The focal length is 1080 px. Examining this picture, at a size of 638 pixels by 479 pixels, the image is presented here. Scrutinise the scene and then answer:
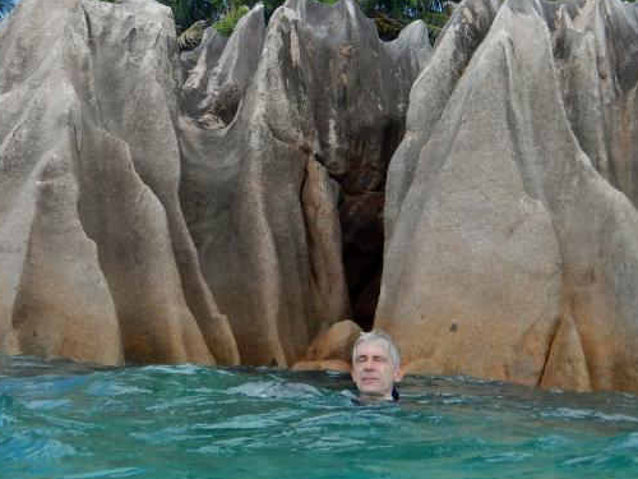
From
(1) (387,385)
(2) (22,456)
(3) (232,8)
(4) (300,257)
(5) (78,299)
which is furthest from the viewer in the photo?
(3) (232,8)

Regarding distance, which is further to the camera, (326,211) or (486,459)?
(326,211)

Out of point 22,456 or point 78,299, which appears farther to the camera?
point 78,299

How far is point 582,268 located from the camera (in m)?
10.6

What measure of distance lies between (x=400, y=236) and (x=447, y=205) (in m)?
0.65

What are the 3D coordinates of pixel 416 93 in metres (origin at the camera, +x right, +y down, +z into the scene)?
(1.16, -1.73, 12.80)

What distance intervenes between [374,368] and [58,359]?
3416 millimetres

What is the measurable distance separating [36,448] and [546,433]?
3.04 metres

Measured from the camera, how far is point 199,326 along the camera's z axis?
455 inches

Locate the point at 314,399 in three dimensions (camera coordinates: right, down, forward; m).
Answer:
(-0.03, 1.18, 8.16)

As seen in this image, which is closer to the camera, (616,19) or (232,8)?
(616,19)

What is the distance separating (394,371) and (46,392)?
2.43 metres

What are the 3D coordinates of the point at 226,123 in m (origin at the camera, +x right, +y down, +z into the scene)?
(-1.24, -1.56, 14.51)

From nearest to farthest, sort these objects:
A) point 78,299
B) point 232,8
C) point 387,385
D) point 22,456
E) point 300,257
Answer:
point 22,456 → point 387,385 → point 78,299 → point 300,257 → point 232,8

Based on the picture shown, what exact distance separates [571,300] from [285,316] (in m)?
3.50

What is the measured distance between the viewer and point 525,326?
10.3 meters

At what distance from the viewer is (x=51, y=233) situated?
10.2 metres

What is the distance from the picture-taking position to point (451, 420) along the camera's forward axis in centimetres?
713

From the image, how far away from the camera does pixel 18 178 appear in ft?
35.4

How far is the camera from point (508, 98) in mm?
11689

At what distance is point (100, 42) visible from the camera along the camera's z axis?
44.6 feet

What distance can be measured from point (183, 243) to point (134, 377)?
132 inches

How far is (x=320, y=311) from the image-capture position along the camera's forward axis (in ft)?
42.9
